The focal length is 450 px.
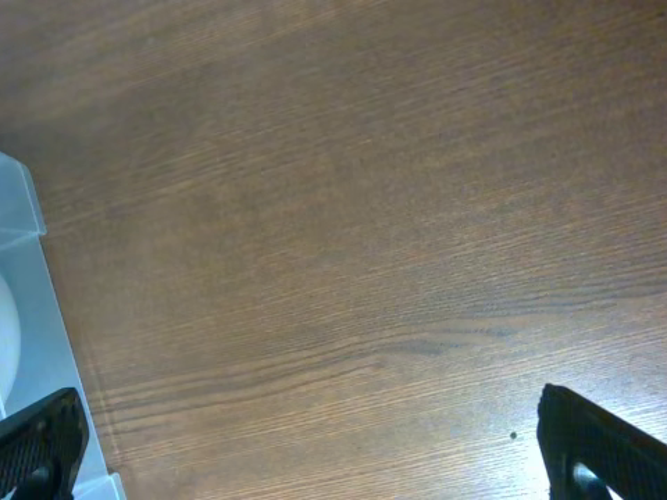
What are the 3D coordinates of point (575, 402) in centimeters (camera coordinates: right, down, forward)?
(4.4, 2.8, 8.5)

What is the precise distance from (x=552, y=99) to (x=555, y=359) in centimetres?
19.3

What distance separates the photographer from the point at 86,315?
1.172ft

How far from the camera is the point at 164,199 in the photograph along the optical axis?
360 millimetres

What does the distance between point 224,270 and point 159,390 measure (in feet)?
0.360

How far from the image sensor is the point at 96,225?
36.2 centimetres

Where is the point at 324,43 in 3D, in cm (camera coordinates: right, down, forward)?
(-0.8, -16.6, 36.2)

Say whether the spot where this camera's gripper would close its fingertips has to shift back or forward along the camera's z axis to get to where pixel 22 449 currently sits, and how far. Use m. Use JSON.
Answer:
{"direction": "back", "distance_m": 0.022}

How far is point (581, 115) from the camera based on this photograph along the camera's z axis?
0.347 m

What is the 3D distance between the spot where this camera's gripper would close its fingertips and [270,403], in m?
0.267

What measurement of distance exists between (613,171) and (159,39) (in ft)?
1.226

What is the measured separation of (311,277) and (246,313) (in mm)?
59

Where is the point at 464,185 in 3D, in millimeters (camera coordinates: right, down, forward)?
(98, -49, 348)

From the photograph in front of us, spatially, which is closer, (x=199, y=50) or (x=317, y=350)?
(x=317, y=350)

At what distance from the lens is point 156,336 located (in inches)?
13.90

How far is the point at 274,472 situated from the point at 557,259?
26.5cm

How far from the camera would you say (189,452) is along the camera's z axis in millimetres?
345

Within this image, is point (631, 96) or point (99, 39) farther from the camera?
point (99, 39)

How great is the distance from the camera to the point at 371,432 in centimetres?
33.9

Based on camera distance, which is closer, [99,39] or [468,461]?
[468,461]

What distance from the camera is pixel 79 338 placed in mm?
356

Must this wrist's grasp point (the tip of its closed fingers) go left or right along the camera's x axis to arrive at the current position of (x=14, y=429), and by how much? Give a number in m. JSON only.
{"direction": "left", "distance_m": 0.047}

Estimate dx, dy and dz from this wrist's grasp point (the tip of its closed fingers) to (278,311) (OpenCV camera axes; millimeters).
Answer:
(-36, 14, 254)

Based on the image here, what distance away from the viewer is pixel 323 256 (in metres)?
0.350

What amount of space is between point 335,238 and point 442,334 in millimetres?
107
